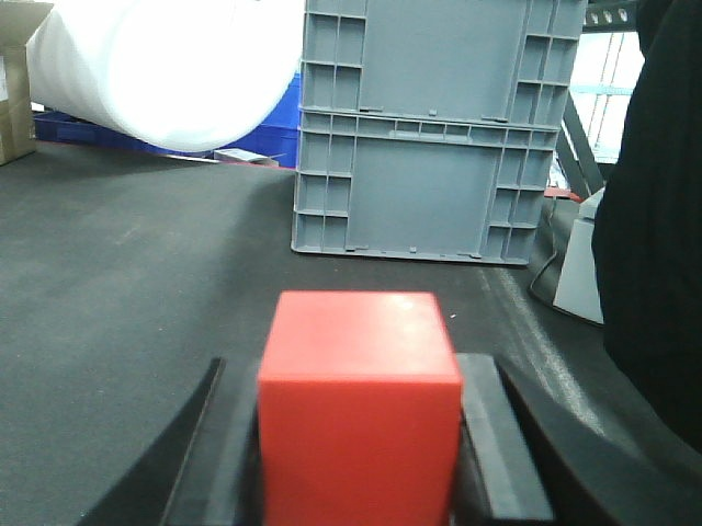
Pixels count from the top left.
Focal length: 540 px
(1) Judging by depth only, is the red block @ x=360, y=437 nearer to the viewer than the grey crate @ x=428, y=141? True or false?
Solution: True
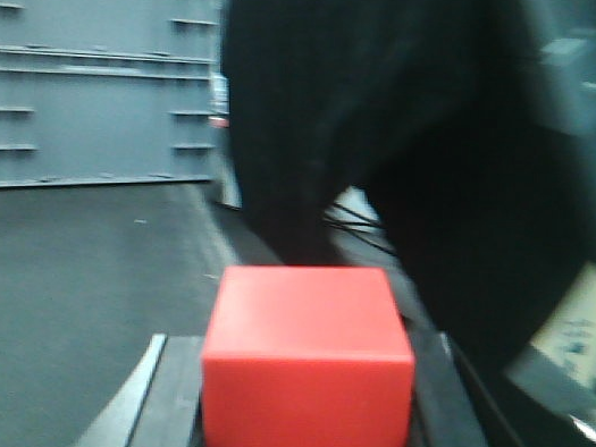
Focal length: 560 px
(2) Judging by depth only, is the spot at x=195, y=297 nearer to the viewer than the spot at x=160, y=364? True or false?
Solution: False
